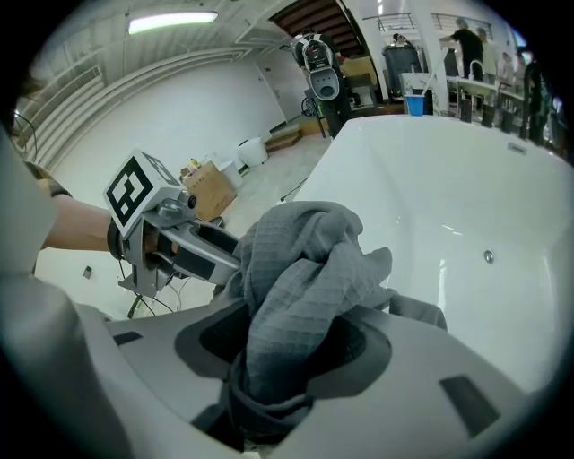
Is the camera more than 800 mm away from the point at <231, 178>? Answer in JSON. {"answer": true}
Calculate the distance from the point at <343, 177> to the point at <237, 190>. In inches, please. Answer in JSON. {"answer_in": 82}
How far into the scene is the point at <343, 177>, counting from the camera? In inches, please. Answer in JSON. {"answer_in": 13}
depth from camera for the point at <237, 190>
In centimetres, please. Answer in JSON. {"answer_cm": 211}
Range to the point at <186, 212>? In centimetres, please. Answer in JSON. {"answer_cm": 14}
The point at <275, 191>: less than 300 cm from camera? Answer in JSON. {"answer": true}
